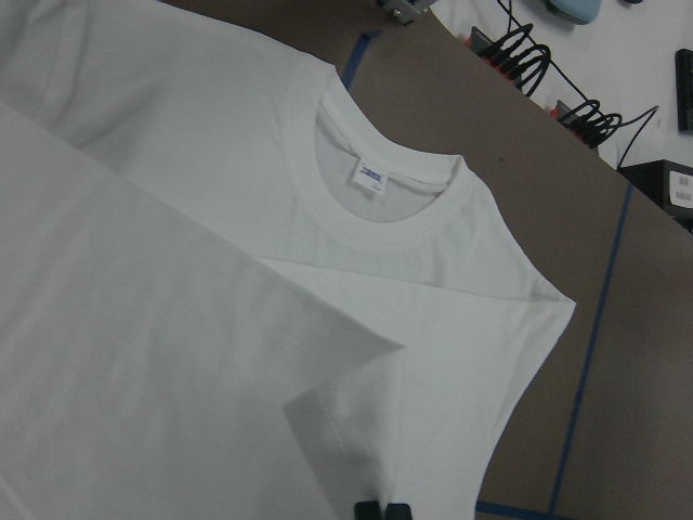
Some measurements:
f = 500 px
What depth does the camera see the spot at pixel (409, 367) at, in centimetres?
It's roughly 43.2 centimetres from the lens.

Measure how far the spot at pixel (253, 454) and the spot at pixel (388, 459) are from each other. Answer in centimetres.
roughly 10.8 centimetres

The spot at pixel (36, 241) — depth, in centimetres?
Approximately 26.1 centimetres.

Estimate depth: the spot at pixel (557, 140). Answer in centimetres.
54.9 centimetres or so.

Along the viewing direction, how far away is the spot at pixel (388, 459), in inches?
That's 6.4 inches.

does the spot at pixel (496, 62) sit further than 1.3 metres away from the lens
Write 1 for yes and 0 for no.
0

